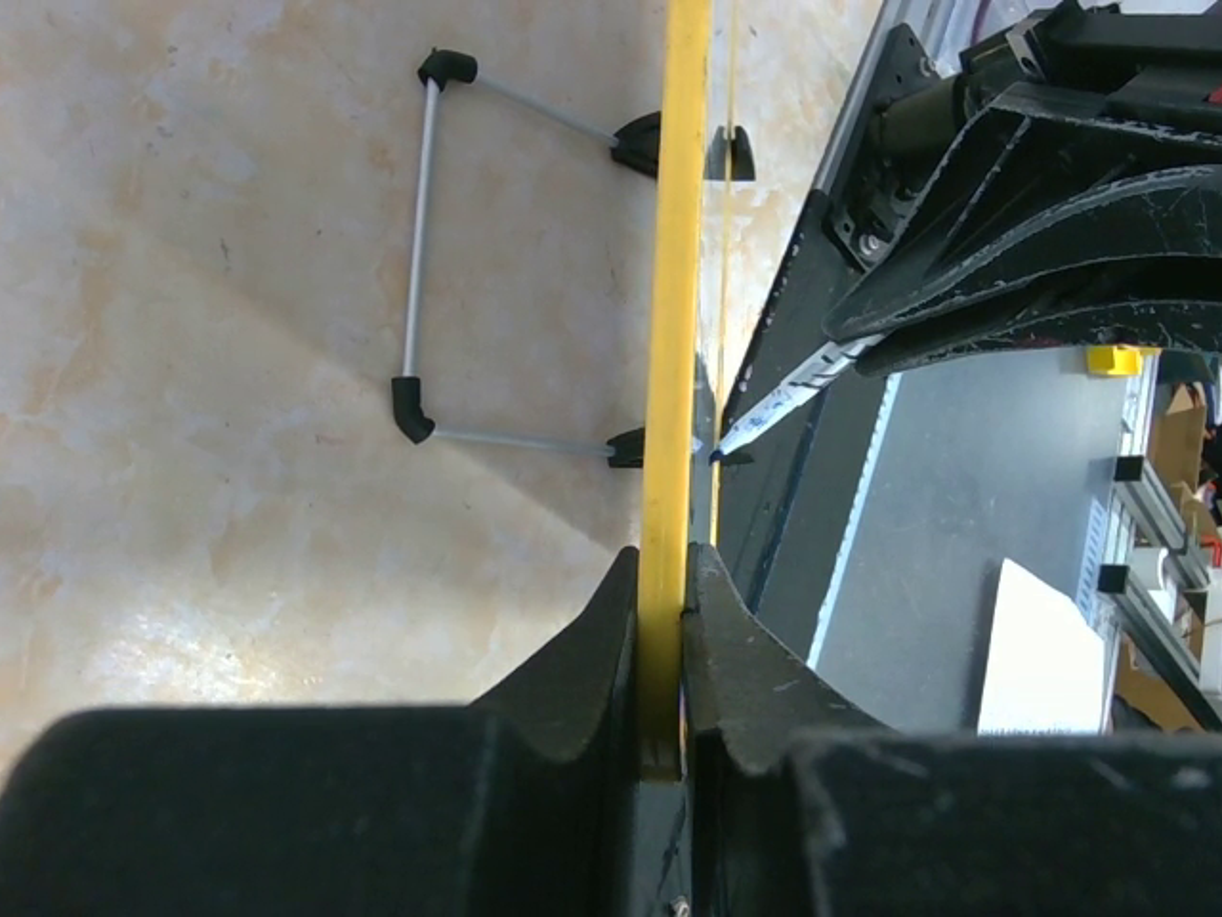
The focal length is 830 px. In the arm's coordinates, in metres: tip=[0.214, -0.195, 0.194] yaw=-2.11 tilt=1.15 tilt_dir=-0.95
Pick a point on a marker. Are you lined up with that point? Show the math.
Marker: pixel (833, 358)
Going straight down, the gripper lands at: (317, 563)
Offset right in the image ≈ 0.109 m
Offset up in the image ≈ 0.065 m
Image right, in the arm's axes = (cos(yaw), sin(yaw)) = (cos(-2.11), sin(-2.11)) = (-0.513, -0.858)
Image up, in the arm's axes = (-sin(yaw), cos(yaw)) = (0.858, -0.513)
Move = offset right × image right + offset up × image up = 0.109 × (-0.513, -0.858) + 0.065 × (0.858, -0.513) = (0.000, -0.127) m
New position = tip + move = (0.214, -0.195) + (0.000, -0.127) = (0.214, -0.322) m
Distance to move = √(0.000² + (-0.127)²) = 0.127 m
Lined up (within 0.02 m)? 0.127 ≥ 0.02, so no
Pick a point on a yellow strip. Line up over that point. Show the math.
Yellow strip: pixel (671, 409)
Going straight down, the gripper lands at: (317, 563)
Offset right in the image ≈ -0.024 m (measured in the arm's xy plane; from this camera angle, the point appears right of the landing spot)
Offset up in the image ≈ 0.022 m
Image right, in the arm's axes = (cos(yaw), sin(yaw)) = (cos(-2.11), sin(-2.11)) = (-0.513, -0.858)
Image up, in the arm's axes = (-sin(yaw), cos(yaw)) = (0.858, -0.513)
Move = offset right × image right + offset up × image up = -0.024 × (-0.513, -0.858) + 0.022 × (0.858, -0.513) = (0.031, 0.009) m
New position = tip + move = (0.214, -0.195) + (0.031, 0.009) = (0.245, -0.186) m
Distance to move = √(0.031² + 0.009²) = 0.032 m
Lined up to begin with (within 0.02 m)? 0.032 ≥ 0.02, so no
